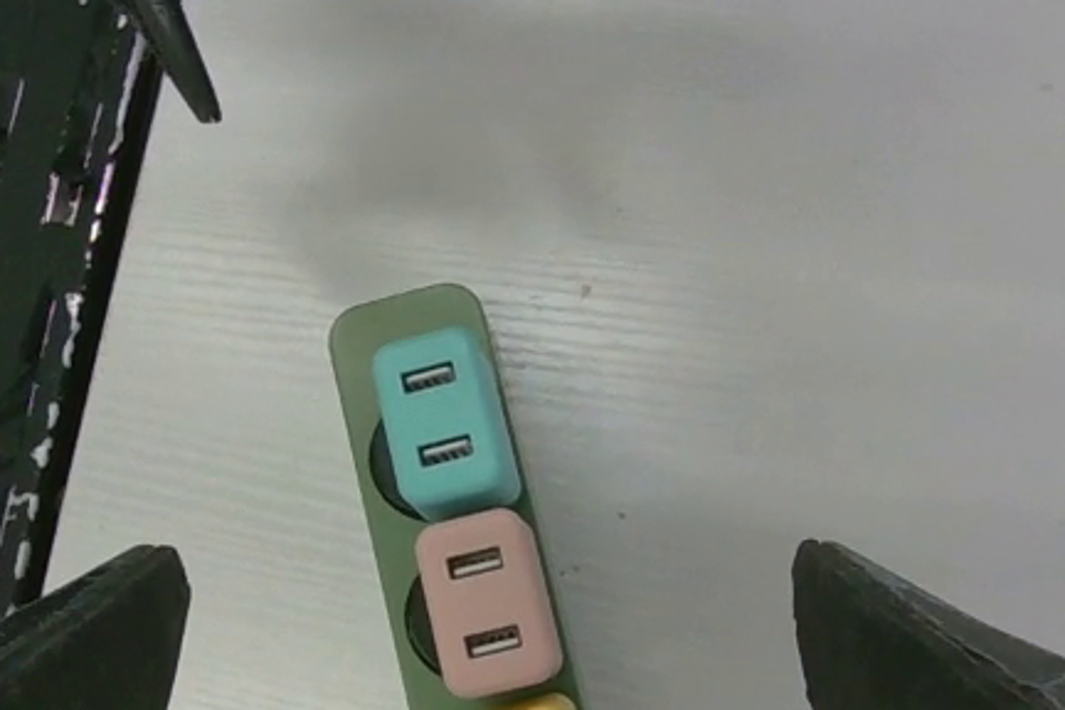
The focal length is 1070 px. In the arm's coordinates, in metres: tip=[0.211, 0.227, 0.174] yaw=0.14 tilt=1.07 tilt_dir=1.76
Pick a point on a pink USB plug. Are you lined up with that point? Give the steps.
Pink USB plug: at (479, 555)
Where the gripper would land, going straight down: (516, 590)
Offset right in the picture ≈ -0.008 m
Offset up in the picture ≈ 0.008 m
Picture right, in the arm's axes = (cos(yaw), sin(yaw)) = (cos(0.14), sin(0.14)) = (0.990, 0.140)
Picture up, in the arm's axes = (-sin(yaw), cos(yaw)) = (-0.140, 0.990)
Move = offset right × picture right + offset up × picture up = -0.008 × (0.990, 0.140) + 0.008 × (-0.140, 0.990) = (-0.009, 0.007) m
Target = tip + move = (0.211, 0.227) + (-0.009, 0.007) = (0.202, 0.234) m
Distance to move = √((-0.009)² + 0.007²) = 0.011 m
Lined up (within 0.02 m)? 0.011 < 0.02, so yes
